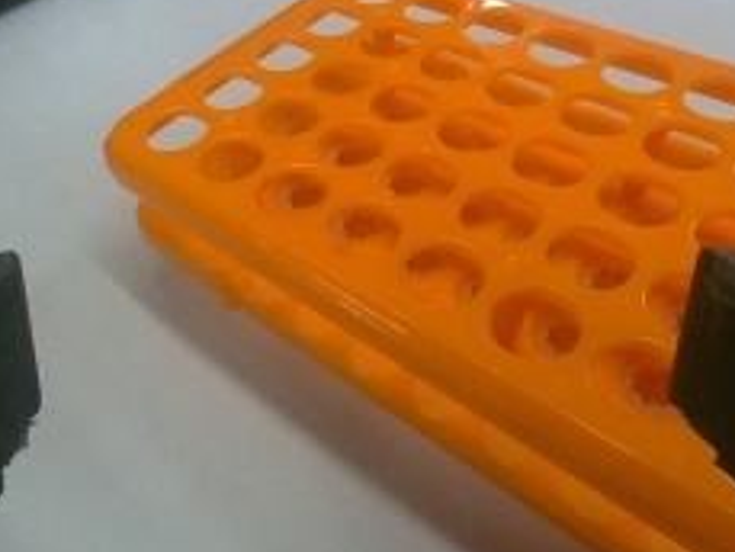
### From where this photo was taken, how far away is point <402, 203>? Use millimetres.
Point <402, 203> sits about 168 mm away.

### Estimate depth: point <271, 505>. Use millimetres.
Roughly 171 mm from the viewpoint.

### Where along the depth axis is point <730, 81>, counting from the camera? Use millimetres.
Point <730, 81> sits about 191 mm away.

